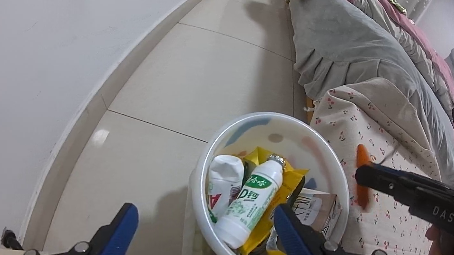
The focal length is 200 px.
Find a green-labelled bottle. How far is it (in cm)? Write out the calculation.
Location: (251, 203)
Opposite edges: (239, 192), (266, 209)
Span in the image = √((266 − 239)² + (209 − 192)²) = 32 px
True span ≈ 3.4 cm
Distance = focal length × true span ÷ span in the image = 200 × 3.4 ÷ 32 = 21.2 cm
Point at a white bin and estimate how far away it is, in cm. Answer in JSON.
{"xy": [341, 177], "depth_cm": 20.1}
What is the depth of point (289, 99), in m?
0.689
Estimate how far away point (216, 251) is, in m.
0.157
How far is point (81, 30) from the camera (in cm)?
29.9
